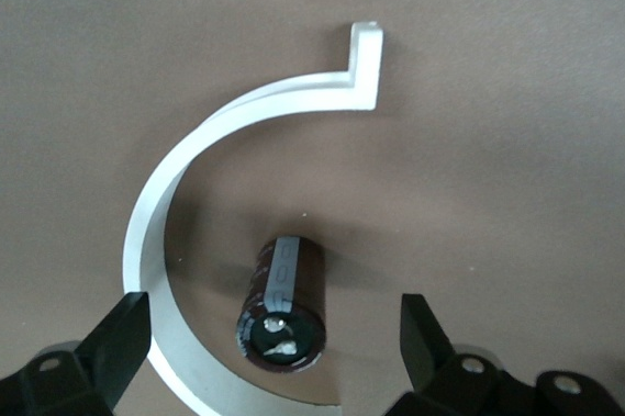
(1) To withdraw sideways from the curved white plastic bracket, should the gripper move to the left or to the right?
Solution: right
(2) From the curved white plastic bracket at (212, 391), in which camera directions and by how much does the small dark cylindrical capacitor at (280, 334) lie? Left/right, up/down, forward/back please. (in inches) Use signs: + is left and up and forward.
Solution: (-1.2, +1.7, -1.7)
